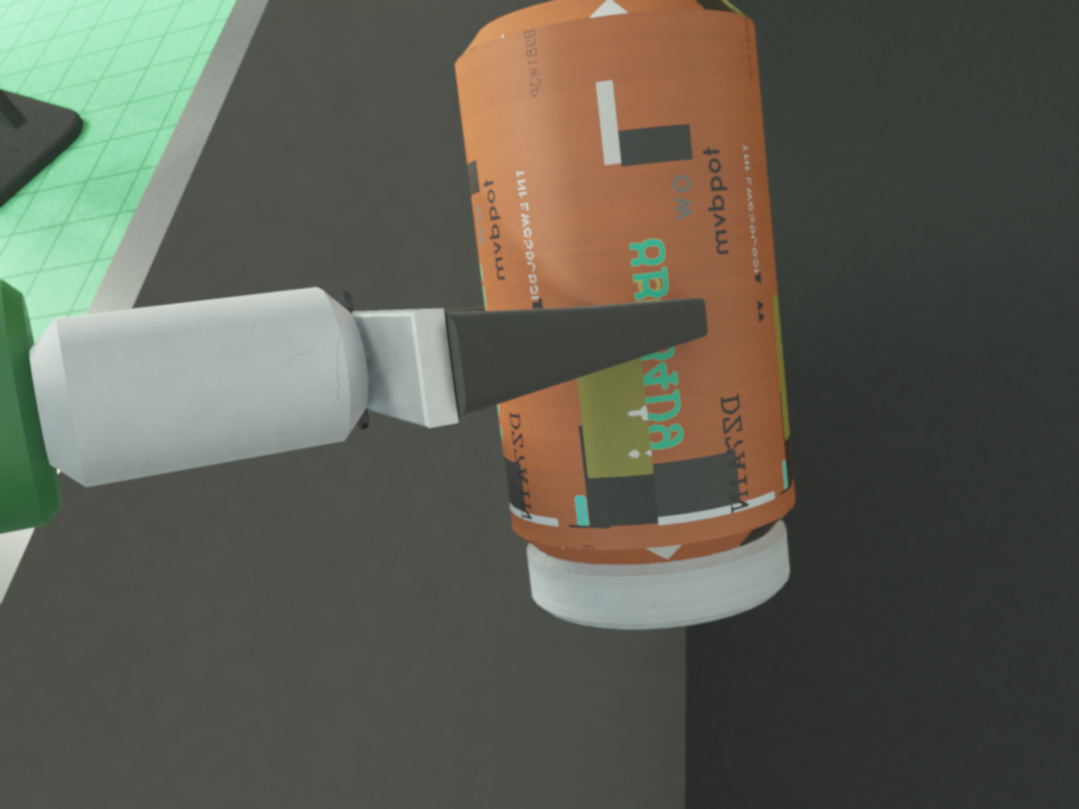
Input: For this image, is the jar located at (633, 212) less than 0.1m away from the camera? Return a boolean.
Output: False
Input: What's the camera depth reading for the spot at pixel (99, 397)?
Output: 0.171m.
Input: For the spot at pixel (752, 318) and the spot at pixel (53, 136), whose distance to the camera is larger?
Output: The spot at pixel (53, 136).
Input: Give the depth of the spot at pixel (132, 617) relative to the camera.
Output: 0.341m.
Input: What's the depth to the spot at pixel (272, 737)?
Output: 0.410m.
